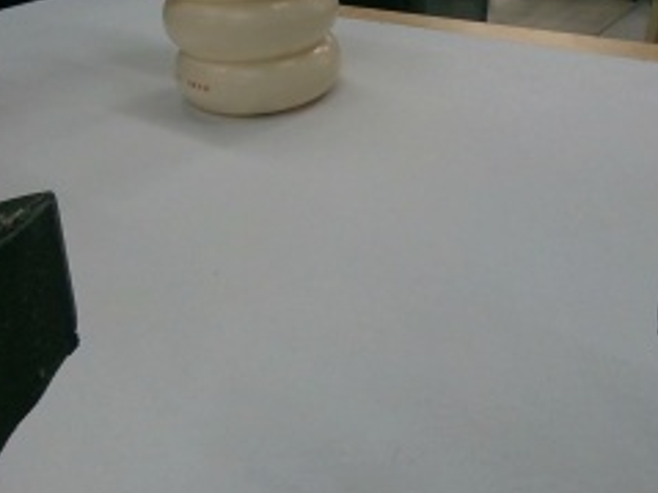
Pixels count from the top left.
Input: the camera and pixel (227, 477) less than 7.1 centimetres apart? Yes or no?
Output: No.
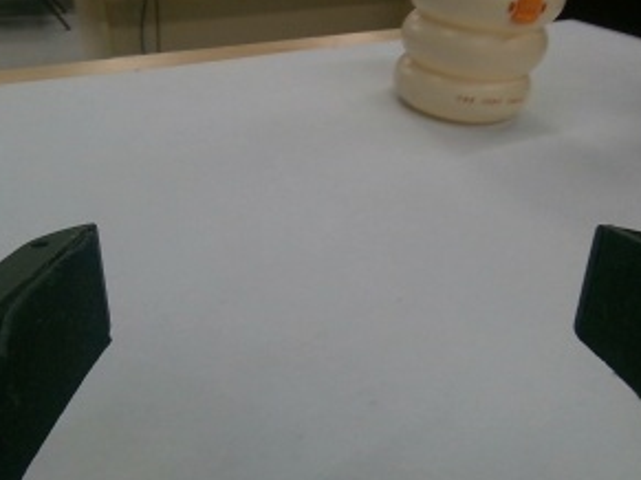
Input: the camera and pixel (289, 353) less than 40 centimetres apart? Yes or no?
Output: Yes.
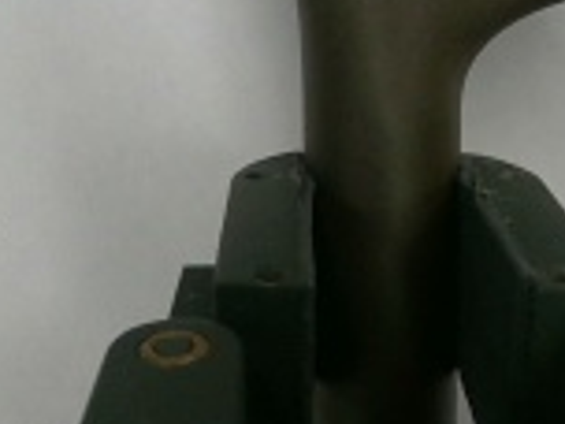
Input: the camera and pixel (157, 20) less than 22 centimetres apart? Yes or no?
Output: Yes.
